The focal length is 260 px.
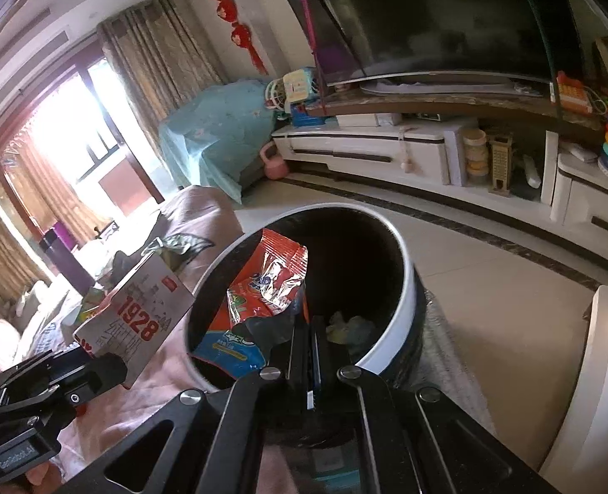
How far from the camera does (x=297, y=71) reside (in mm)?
1212

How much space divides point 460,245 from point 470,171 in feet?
0.900

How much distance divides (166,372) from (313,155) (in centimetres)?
135.3

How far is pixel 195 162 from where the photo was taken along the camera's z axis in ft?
5.099

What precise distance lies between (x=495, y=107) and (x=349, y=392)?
0.831 m

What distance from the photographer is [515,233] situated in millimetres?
680

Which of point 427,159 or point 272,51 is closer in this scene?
point 427,159

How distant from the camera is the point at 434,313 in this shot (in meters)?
0.437

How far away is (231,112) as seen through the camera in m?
1.548

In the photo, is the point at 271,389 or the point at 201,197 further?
the point at 201,197

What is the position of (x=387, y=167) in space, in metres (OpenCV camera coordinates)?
(0.352, -0.340, 1.021)

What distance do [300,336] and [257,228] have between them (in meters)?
0.199

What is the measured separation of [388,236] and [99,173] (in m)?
4.155

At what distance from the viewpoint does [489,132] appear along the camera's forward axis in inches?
25.98

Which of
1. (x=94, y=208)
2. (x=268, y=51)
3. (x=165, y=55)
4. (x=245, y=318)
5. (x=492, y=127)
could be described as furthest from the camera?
(x=94, y=208)

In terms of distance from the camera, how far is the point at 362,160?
111.0 centimetres

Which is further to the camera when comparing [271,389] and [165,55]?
[165,55]

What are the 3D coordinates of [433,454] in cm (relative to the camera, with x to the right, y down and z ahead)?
(3.2, 5.1, 4.2)

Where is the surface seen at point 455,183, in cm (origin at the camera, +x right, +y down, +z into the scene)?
(55.6, -24.0, 81.3)

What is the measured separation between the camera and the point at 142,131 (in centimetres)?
187.6

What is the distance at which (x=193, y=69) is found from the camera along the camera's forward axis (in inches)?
75.31

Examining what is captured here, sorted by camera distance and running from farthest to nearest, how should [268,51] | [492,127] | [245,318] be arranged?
[268,51] > [492,127] > [245,318]

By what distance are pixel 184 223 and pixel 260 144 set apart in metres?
1.316
